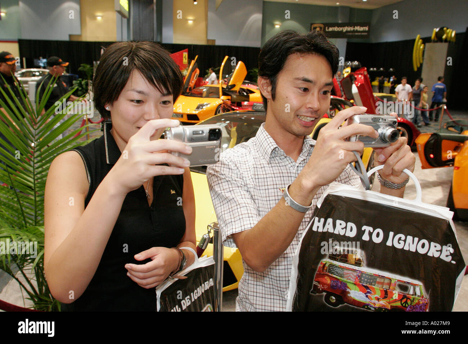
**How far into the scene is the person in white shirt near <288, 165>, counting from the camera?**
roughly 1.39m

**Distance between the spot at <119, 265> and the person in white shirt near <288, 165> please**
roughly 0.55m

**How far back from the spot at <374, 278> is the spot at <252, 156> along the optical axis?**
roughly 0.27m

**Give the 3D distance separating the spot at <384, 131> and the black shopping bag near <189, 289>.**
roughly 0.65m

**i need the depth for the black shopping bag near <189, 289>**
roughly 1.28m

**At what distance from the camera does the spot at <384, 131> appear?**
roughly 1.14m

**Where along the depth axis is the spot at <119, 265>, counting from the camera?**
roughly 1.20m

